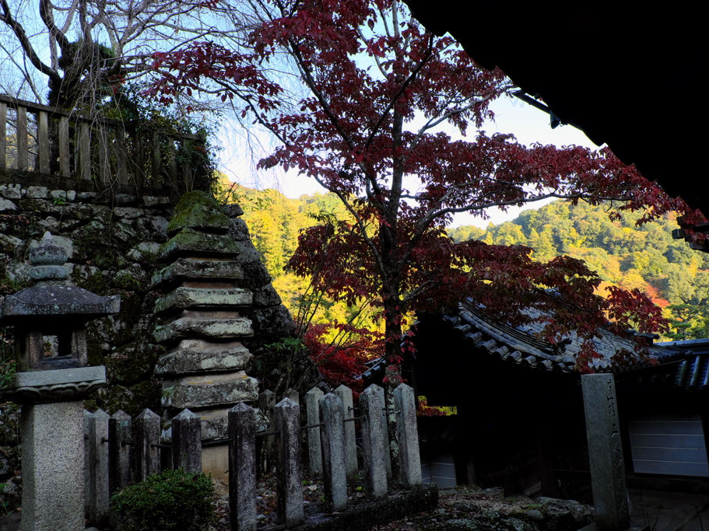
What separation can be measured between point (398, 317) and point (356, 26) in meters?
3.85

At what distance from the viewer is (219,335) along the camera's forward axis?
542 cm

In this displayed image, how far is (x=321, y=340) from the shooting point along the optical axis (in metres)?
9.55

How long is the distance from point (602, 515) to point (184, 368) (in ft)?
13.9

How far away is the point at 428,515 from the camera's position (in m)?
4.69

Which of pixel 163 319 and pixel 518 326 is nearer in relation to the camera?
pixel 163 319

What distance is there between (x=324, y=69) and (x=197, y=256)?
10.7 ft

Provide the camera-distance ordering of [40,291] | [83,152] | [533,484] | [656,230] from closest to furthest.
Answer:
[40,291] < [83,152] < [533,484] < [656,230]

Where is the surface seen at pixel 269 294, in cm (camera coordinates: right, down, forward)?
(-134, 46, 778)

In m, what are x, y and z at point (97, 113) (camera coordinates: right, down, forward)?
(-3.48, -2.07, 6.69)

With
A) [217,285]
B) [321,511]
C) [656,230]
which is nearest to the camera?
[321,511]

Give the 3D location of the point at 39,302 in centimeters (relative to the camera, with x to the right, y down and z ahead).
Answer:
(-203, 24, 319)

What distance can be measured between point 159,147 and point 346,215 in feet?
11.7

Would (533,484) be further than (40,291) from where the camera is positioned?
Yes

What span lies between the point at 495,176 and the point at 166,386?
5171mm

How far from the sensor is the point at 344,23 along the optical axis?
6113mm

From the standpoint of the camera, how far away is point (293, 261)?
758 cm

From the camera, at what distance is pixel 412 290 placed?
7.36m

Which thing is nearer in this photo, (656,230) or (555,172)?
(555,172)

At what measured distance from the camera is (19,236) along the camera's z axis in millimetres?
6313

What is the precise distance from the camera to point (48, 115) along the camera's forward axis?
6784 mm

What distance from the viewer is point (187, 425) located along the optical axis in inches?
147

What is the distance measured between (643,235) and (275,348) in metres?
47.7
